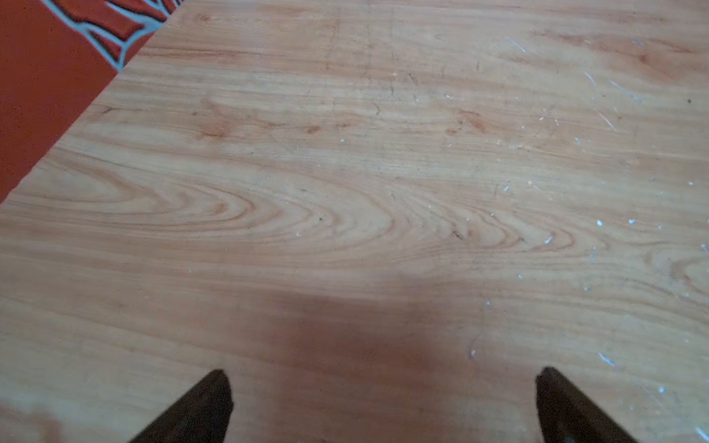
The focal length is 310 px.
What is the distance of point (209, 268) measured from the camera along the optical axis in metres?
0.181

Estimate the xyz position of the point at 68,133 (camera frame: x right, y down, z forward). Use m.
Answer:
(-0.205, -0.060, 0.242)

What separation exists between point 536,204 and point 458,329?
3.43 inches

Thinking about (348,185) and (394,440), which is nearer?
(394,440)

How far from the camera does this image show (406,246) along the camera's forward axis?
0.572ft

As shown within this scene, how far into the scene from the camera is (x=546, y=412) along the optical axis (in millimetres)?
88

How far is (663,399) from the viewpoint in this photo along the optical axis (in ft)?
0.421

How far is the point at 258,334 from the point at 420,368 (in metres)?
0.080

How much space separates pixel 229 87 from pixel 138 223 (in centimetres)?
11.8

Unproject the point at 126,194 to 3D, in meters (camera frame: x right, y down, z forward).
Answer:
(-0.143, -0.017, 0.211)

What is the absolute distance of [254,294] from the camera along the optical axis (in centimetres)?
17.1

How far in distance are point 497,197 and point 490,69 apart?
11.7cm

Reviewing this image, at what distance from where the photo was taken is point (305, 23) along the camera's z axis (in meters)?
0.290

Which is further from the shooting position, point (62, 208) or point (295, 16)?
point (295, 16)

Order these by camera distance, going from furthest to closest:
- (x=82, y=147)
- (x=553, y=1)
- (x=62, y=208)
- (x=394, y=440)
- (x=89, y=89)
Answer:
1. (x=89, y=89)
2. (x=553, y=1)
3. (x=82, y=147)
4. (x=62, y=208)
5. (x=394, y=440)

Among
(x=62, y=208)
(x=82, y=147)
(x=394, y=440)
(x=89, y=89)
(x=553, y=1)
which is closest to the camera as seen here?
(x=394, y=440)

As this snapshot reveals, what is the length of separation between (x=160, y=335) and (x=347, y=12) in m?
0.287

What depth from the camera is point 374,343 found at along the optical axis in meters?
0.153

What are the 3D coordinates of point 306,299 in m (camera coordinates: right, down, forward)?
(-0.024, 0.037, 0.167)

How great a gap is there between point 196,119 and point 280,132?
67 millimetres

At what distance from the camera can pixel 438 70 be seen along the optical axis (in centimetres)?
24.3

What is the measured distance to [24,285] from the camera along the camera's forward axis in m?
0.187

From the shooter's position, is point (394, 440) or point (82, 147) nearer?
point (394, 440)
